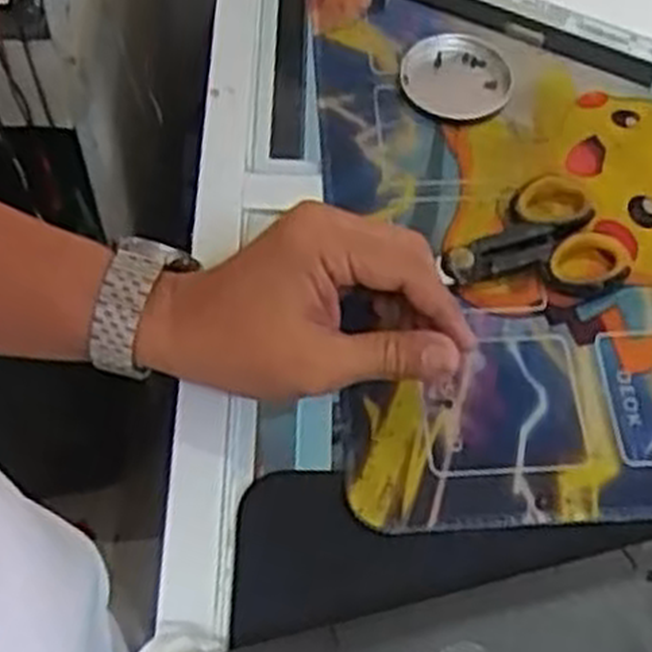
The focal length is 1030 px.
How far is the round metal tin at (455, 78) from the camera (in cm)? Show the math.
Endpoints: (398, 79), (512, 80)
Real span ≈ 6.5 cm
Span in pixels = √((512 − 398)² + (80 − 79)²) = 114 px
Distance from the camera = focal length × real span ÷ span in pixels = 1030 × 6.5 ÷ 114 = 58.7 cm
